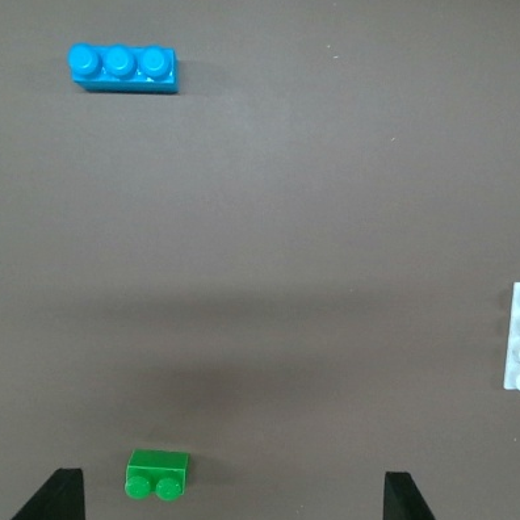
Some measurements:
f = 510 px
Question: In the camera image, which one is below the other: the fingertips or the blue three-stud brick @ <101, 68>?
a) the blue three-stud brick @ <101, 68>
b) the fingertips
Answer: b

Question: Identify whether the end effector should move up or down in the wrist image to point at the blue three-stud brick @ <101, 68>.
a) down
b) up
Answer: b

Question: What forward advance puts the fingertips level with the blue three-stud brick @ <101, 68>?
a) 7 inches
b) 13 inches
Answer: b

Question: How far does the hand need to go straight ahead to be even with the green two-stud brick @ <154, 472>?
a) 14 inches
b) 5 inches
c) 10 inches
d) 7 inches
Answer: a

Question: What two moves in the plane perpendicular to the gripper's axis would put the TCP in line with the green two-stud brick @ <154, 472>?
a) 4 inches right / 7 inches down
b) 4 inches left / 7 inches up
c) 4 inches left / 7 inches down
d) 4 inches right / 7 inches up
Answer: c

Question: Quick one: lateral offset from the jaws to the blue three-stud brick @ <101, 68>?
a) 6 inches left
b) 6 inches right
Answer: a

